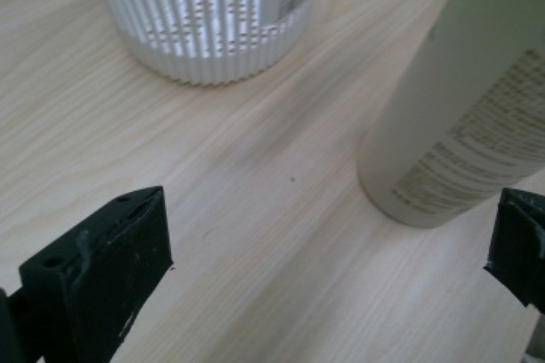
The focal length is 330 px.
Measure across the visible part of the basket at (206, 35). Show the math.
Actual span ≈ 11.6 cm
Edge pixels: (124, 42), (294, 42)
Span in pixels = 294 - 124 = 170 px
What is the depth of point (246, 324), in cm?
17.6
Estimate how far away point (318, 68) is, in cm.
25.7
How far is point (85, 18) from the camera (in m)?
0.24
